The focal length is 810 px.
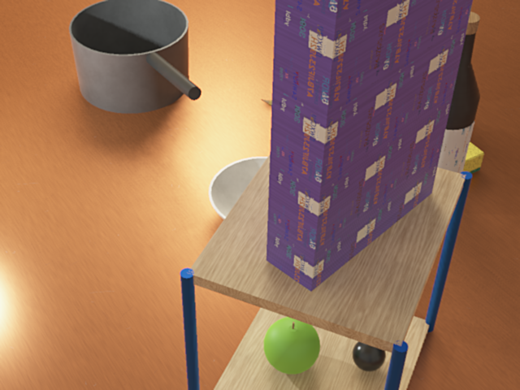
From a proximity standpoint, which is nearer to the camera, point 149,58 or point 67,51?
point 149,58

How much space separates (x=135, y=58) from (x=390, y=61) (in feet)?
2.414

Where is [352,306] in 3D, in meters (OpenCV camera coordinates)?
(0.082, 0.100, 0.720)

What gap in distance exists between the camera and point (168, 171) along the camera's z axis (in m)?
1.255

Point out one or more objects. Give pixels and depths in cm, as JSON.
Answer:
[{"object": "ball", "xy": [368, 357], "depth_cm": 93.6}]

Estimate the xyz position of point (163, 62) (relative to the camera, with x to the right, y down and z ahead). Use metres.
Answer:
(-0.150, -0.206, 1.259)

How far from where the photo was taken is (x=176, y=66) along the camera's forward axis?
1.357 m

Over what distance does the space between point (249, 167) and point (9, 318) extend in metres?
0.410

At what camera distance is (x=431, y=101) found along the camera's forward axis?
0.729 meters

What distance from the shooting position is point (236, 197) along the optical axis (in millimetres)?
1201

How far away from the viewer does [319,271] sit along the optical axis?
2.379 feet

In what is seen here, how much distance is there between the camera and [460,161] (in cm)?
114.4

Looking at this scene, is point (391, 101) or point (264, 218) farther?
point (264, 218)

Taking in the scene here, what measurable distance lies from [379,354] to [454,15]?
426 millimetres

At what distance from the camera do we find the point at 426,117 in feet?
2.421

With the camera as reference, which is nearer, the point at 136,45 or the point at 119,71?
the point at 119,71

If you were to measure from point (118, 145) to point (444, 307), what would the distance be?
1.892 ft

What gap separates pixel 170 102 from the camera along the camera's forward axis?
1.389 metres
